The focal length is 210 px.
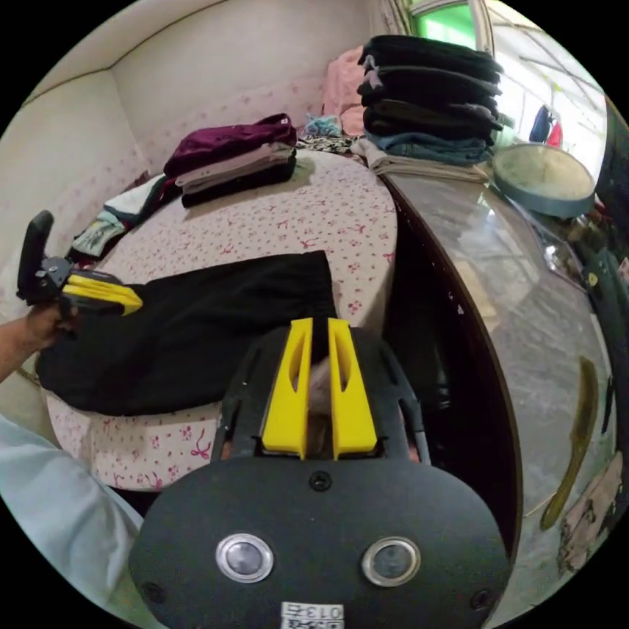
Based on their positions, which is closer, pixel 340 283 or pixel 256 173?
pixel 340 283

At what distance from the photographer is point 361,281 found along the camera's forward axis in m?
0.275

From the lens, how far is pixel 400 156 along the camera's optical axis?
0.385 metres

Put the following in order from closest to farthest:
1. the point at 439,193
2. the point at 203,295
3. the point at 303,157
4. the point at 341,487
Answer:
the point at 341,487 → the point at 203,295 → the point at 439,193 → the point at 303,157

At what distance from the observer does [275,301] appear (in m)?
0.241

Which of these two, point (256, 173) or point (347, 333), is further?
point (256, 173)

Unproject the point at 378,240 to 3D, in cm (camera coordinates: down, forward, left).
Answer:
(-12.2, 31.8, -10.4)

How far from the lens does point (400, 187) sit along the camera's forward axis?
373 millimetres

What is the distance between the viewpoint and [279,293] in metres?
0.243

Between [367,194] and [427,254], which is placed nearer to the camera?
[427,254]

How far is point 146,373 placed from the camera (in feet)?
0.760

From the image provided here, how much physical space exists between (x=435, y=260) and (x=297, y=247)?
0.743 ft

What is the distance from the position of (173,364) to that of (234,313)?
0.373ft

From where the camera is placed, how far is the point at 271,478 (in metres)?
0.044

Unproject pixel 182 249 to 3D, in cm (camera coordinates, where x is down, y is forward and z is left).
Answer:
(-15.0, 40.4, 30.1)

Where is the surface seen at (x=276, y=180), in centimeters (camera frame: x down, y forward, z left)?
(-38.0, 51.0, 10.8)

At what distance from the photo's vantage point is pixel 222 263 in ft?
1.126

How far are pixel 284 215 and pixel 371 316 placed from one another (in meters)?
0.288

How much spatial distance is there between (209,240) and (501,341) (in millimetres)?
529

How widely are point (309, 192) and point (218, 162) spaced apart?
0.918ft

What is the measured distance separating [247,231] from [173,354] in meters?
0.274

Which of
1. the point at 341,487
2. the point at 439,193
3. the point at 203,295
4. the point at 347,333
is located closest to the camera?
the point at 341,487

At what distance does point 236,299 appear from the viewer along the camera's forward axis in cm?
24.9
